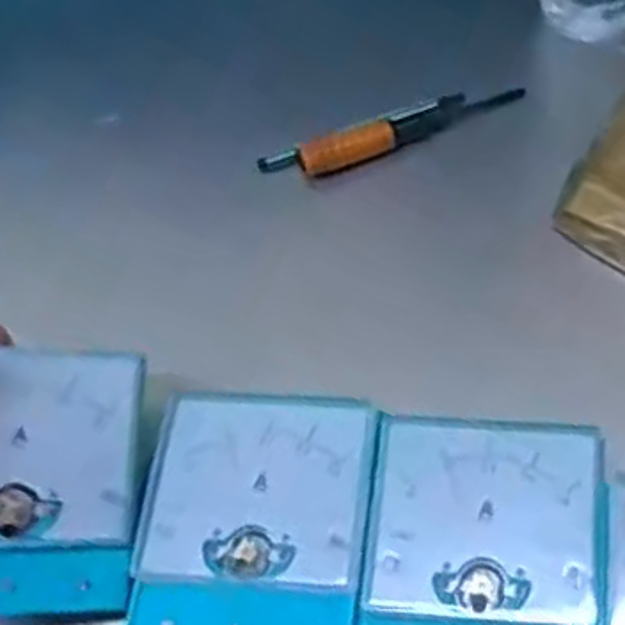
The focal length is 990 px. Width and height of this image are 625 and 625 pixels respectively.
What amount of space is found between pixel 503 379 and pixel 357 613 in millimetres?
526

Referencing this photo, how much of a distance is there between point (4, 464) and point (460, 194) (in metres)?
0.547

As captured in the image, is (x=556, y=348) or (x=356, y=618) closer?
(x=356, y=618)

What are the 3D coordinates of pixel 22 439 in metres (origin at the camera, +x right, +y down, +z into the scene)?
(-0.125, 0.054, 0.460)

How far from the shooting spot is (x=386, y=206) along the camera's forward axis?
91.6cm

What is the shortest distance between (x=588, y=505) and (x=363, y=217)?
53.8 centimetres

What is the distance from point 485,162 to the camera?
892 mm

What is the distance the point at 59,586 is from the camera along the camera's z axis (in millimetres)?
463

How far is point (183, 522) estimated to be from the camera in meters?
0.457

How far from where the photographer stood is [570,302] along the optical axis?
88.0 cm

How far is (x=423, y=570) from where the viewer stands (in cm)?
42.5

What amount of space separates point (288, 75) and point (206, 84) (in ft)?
0.253

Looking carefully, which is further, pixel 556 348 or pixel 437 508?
pixel 556 348

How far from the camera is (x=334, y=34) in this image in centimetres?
89.8

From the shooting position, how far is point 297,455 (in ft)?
1.505

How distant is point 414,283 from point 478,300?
6.2 centimetres

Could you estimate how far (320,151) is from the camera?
1.794ft

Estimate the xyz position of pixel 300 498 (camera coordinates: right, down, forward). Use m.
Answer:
(-0.004, 0.082, 0.452)

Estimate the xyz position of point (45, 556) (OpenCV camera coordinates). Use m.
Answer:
(-0.114, 0.105, 0.460)

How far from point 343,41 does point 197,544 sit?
57.8 cm
